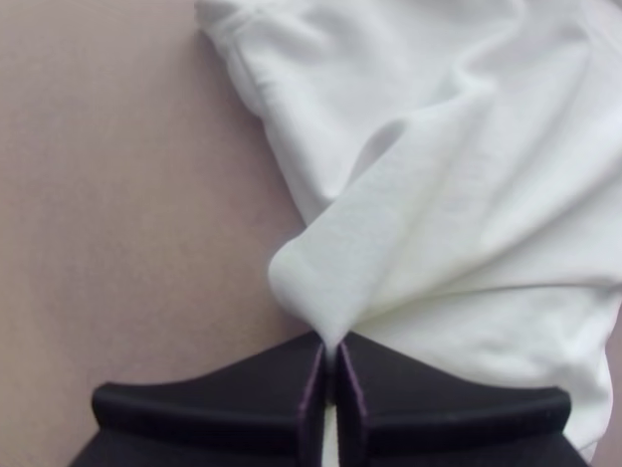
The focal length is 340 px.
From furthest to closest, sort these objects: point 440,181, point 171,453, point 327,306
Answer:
point 440,181 > point 327,306 > point 171,453

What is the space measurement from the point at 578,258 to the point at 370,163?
126 mm

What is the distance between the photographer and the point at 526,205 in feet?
0.450

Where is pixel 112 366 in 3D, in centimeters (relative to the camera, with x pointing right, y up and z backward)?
(-8.8, -5.7, -12.5)

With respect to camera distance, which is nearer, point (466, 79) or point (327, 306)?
point (327, 306)

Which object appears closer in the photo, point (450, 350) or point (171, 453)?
point (171, 453)

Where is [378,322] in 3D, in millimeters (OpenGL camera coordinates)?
(27, -35, -131)

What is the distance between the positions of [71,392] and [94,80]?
0.147m

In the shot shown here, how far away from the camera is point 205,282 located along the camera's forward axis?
130 mm

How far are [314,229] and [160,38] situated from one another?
4.47 inches

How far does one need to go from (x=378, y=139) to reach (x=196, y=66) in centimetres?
8.5

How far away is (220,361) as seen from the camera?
0.130 m

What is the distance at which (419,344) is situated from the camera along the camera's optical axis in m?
0.134

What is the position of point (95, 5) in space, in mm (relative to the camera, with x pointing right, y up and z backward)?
(-115, 121, -124)

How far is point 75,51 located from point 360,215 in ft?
0.526

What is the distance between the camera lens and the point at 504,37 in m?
0.149

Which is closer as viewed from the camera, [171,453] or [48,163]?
[171,453]

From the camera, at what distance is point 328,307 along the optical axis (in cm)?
10.8

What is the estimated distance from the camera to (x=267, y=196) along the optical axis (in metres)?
0.133

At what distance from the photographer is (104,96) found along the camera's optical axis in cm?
12.6

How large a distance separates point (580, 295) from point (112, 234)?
0.770 feet

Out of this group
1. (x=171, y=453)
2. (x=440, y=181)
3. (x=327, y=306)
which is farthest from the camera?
(x=440, y=181)

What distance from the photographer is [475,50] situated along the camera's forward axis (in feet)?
0.483
